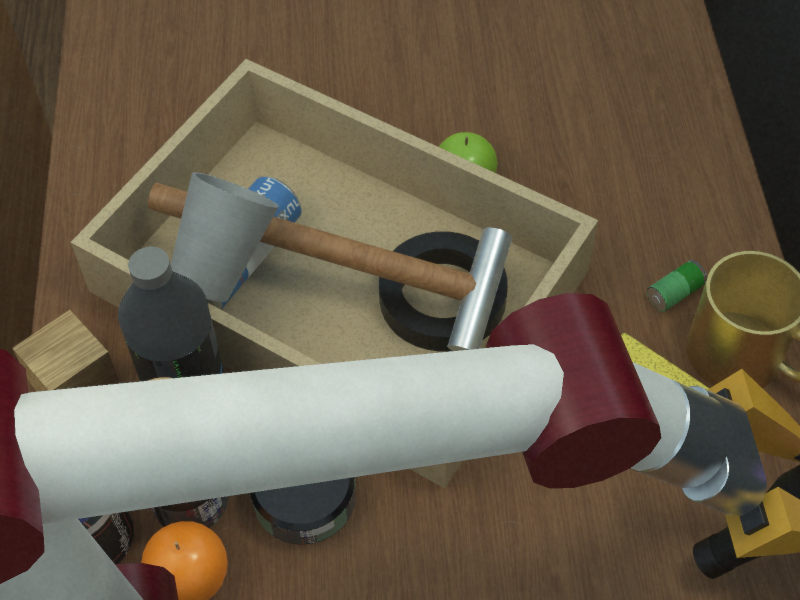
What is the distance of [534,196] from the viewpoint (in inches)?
43.98

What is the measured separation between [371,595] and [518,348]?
33.9cm

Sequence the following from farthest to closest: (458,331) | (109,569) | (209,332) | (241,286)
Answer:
(241,286) → (458,331) → (209,332) → (109,569)

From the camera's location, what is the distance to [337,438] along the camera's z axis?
64.7 centimetres

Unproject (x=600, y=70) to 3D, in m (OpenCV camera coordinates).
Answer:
(0.208, -0.238, 1.307)

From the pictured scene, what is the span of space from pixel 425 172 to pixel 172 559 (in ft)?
1.422

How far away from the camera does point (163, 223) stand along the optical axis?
1.196 m

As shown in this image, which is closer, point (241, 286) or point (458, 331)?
point (458, 331)

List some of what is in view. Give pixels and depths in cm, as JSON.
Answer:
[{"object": "cup", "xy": [219, 233], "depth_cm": 102.7}, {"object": "cube", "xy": [65, 357], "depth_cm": 104.9}]

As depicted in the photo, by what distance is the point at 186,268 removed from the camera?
103.9cm

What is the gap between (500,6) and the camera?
1362 mm

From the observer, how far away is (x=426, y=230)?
1.188m

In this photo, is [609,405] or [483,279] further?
[483,279]

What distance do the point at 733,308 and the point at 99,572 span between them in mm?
653

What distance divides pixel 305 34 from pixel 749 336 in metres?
0.591

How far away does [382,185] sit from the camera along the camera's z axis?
121.9 centimetres

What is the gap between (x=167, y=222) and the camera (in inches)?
47.12

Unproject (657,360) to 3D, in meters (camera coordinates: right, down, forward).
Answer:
(0.219, 0.051, 1.068)
